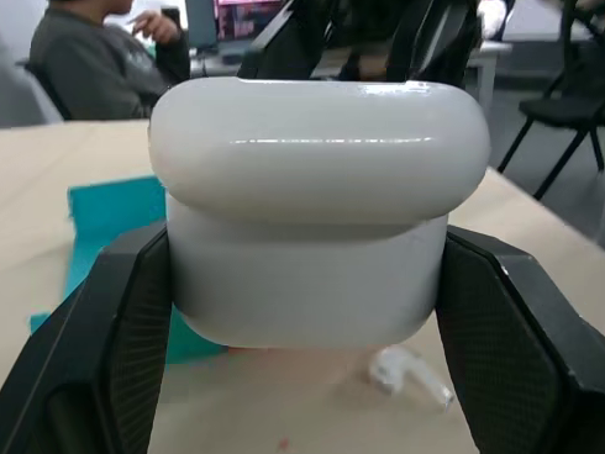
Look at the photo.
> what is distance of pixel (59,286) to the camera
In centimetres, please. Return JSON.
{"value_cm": 32.0}
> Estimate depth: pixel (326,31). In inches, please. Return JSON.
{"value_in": 7.6}
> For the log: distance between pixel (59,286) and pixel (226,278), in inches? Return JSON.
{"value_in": 11.1}
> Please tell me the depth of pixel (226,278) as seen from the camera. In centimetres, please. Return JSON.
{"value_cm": 8.5}
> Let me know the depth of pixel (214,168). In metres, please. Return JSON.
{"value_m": 0.073}
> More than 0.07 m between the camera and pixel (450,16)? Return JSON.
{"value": true}
